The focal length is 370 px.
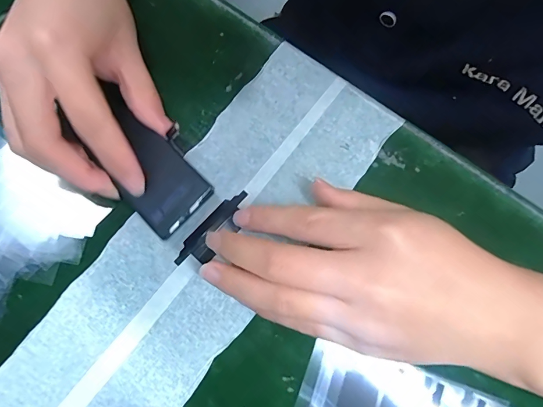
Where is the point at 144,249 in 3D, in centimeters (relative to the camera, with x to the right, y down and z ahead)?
(-7.3, 2.6, 20.9)

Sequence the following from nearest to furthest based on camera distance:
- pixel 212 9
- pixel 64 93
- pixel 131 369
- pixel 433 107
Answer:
pixel 64 93 → pixel 131 369 → pixel 212 9 → pixel 433 107

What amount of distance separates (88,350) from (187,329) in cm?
5.4

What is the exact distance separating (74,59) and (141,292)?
0.124 meters

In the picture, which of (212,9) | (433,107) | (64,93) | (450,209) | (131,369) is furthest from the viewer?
(433,107)

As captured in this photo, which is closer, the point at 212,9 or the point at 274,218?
the point at 274,218

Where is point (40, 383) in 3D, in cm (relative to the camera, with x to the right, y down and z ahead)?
(-12.2, 9.5, 19.0)

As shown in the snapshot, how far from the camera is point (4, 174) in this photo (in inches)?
8.41

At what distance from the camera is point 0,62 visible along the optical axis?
0.164m

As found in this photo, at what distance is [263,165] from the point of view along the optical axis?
22.3 centimetres

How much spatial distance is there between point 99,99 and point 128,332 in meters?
0.123

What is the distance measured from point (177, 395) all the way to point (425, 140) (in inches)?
7.99

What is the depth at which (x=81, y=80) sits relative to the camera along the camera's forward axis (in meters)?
0.166

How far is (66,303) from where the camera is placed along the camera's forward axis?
20.0 centimetres

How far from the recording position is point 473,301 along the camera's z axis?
0.524 ft

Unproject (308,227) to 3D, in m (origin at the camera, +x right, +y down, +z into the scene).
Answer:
(0.017, 0.011, 0.174)

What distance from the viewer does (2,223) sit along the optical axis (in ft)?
0.668

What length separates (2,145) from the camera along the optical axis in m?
0.218

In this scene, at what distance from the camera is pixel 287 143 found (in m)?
0.227

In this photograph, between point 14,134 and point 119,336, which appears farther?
point 119,336

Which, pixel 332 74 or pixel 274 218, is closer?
pixel 274 218

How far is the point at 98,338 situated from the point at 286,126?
0.162 meters

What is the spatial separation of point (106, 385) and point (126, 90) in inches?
6.26
